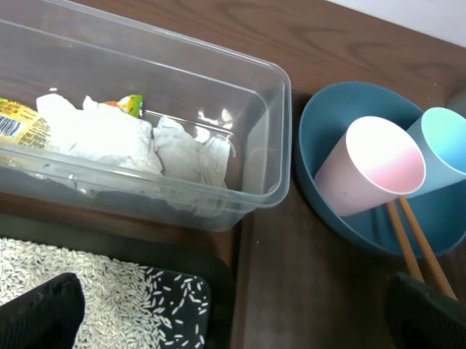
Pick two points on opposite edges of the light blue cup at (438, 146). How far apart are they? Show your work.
Real size ≈ 7.5 cm
Opposite edges: (426, 111), (452, 184)
Apparent size = √((452 − 426)² + (184 − 111)²) = 77 px
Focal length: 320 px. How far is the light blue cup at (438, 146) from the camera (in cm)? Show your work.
Depth = focal length × real size / apparent size = 320 × 7.5 / 77 = 31.2 cm
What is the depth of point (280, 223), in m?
0.311
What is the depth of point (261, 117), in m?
0.297
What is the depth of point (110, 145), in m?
0.265
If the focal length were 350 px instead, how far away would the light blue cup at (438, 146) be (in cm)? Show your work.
Depth = focal length × real size / apparent size = 350 × 7.5 / 77 = 34.1 cm
